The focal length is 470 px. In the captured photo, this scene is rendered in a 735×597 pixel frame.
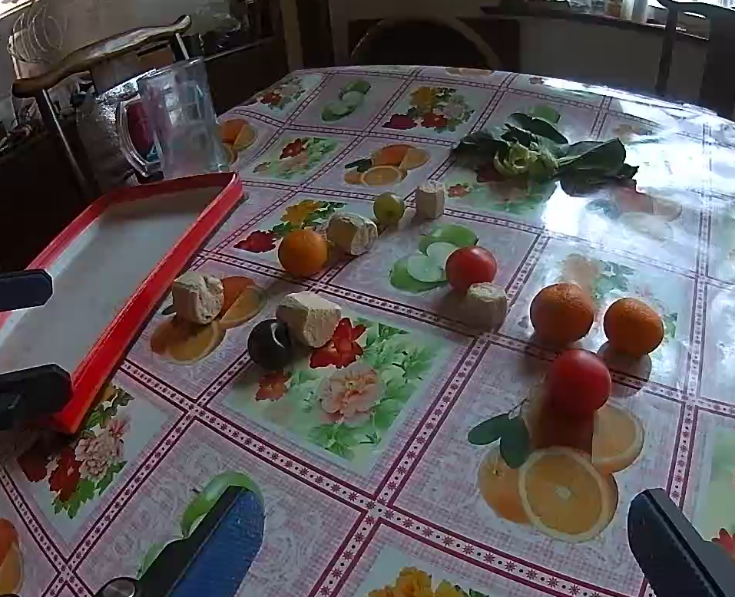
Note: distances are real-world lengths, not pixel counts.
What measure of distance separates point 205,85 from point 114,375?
0.34 metres

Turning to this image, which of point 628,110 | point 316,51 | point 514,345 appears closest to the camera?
point 514,345

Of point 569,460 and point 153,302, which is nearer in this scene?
point 569,460

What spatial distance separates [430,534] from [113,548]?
162 millimetres

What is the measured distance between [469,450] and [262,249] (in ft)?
0.81

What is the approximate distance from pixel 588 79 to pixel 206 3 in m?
1.41

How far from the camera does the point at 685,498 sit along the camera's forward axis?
163 mm

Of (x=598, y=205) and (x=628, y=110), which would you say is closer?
(x=598, y=205)

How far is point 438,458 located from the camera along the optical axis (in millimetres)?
208

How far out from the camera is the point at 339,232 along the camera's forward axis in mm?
348

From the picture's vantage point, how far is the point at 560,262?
0.31 meters

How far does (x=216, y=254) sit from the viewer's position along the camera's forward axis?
1.282ft

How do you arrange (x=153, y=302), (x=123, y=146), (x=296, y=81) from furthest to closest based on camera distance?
1. (x=296, y=81)
2. (x=123, y=146)
3. (x=153, y=302)

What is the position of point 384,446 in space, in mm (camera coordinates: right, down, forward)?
(7, 71, 218)

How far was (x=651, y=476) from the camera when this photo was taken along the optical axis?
176mm

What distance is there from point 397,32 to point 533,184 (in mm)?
1688

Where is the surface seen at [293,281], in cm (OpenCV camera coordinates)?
(-5.4, -1.3, 34.0)

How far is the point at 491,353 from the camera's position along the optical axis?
0.26 meters

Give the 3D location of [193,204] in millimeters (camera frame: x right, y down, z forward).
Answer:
(-185, -102, 472)

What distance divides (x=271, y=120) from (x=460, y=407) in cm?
50.1

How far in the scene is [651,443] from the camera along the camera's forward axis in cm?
19.0

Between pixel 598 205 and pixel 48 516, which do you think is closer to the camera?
pixel 48 516

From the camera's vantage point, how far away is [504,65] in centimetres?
158.0
